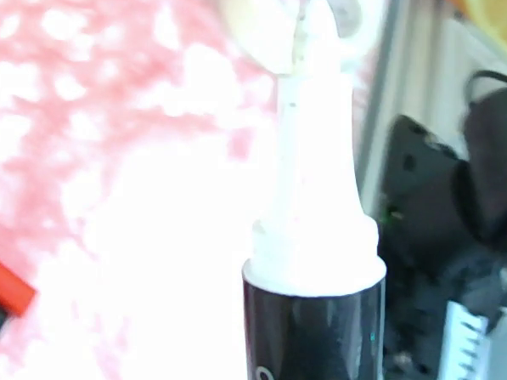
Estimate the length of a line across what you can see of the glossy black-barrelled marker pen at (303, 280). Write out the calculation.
Physical size ~ 1.4 cm
Edge pixels: (245, 280), (383, 280)
Size in the image = 383 - 245 = 138 px
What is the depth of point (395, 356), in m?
0.32
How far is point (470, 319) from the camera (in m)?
0.38
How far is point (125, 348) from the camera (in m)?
0.24
